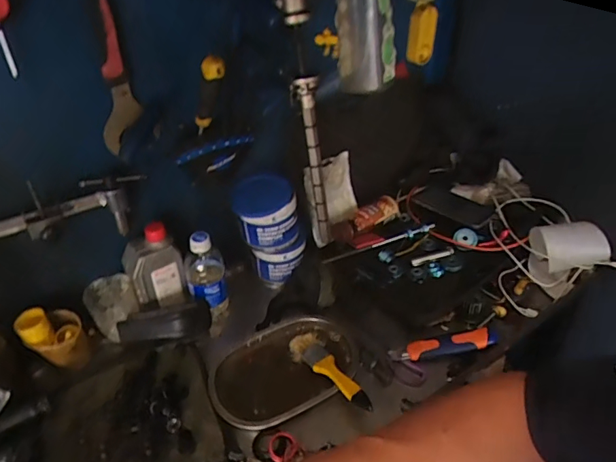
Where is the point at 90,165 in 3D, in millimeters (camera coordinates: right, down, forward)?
(-295, -89, 644)

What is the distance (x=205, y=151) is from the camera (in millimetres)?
688

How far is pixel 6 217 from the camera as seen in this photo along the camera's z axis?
1.996 ft

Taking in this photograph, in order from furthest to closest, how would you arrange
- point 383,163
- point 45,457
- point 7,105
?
point 383,163
point 45,457
point 7,105

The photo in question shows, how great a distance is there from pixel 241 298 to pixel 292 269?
10.3cm

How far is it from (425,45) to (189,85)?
17.07 inches

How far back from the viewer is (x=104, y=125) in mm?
632

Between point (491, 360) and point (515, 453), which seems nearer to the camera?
point (515, 453)

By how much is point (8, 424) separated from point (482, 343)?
2.197ft

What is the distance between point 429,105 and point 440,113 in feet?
0.193

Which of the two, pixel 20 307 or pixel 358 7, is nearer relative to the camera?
pixel 358 7

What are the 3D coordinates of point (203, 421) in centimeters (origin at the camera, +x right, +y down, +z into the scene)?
(-14.4, 26.4, 66.6)

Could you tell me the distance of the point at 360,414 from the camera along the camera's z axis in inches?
25.53

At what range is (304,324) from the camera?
30.69 inches

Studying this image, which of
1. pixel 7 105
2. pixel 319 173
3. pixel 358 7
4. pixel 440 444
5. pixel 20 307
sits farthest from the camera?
pixel 319 173

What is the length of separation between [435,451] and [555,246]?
0.574m

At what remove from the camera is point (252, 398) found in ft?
2.201

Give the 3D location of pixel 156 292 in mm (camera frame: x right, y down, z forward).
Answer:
(-240, 96, 755)

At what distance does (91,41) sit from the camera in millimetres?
570

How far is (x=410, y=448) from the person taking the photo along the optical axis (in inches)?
14.12

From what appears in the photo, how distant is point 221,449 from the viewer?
637 millimetres

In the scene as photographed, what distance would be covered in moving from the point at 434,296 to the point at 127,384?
1.604 ft

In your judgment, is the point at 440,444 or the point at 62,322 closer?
the point at 440,444
